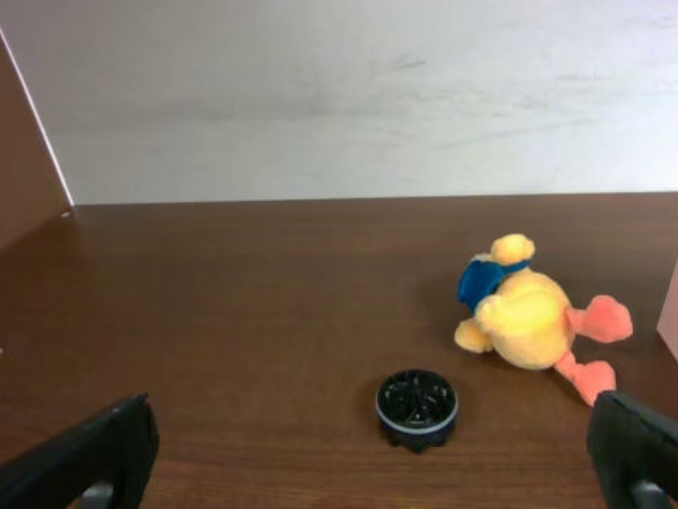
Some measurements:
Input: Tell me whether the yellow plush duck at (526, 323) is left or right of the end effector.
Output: Right.
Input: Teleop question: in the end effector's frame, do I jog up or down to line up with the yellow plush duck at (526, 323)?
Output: Down.
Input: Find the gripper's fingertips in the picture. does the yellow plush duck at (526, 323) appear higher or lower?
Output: Higher.
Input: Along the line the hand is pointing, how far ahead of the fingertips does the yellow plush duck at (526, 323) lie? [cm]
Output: Roughly 18.3 cm.
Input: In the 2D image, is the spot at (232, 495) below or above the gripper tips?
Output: Below.
